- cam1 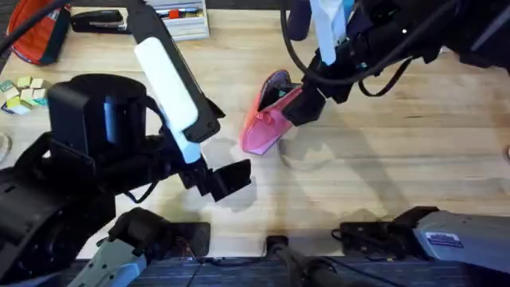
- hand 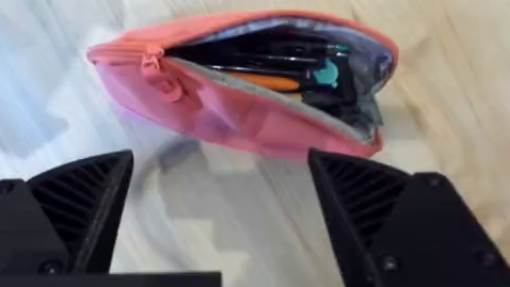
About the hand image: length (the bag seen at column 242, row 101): 21.5 centimeters.
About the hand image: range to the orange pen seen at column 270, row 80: 29.7 centimeters.
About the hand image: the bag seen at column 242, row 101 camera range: 27.3 centimeters.
